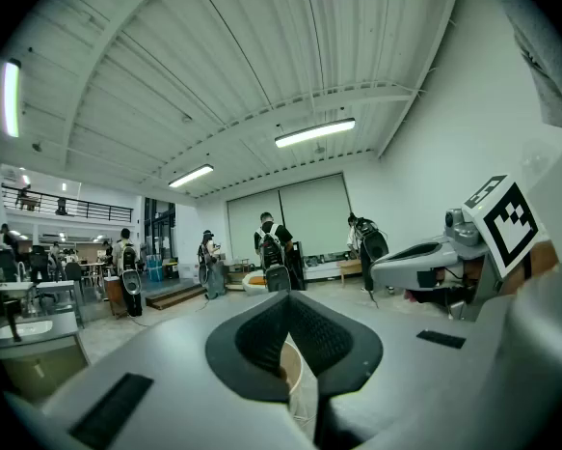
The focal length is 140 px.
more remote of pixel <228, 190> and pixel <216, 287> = pixel <228, 190>
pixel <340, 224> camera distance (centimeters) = 350
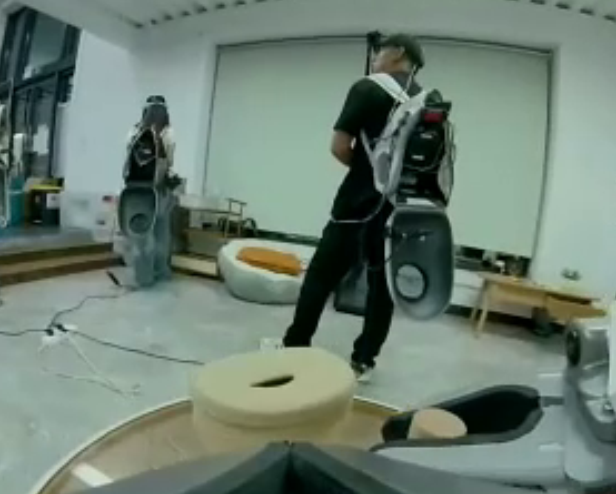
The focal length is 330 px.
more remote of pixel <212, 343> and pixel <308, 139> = pixel <308, 139>
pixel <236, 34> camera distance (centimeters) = 345
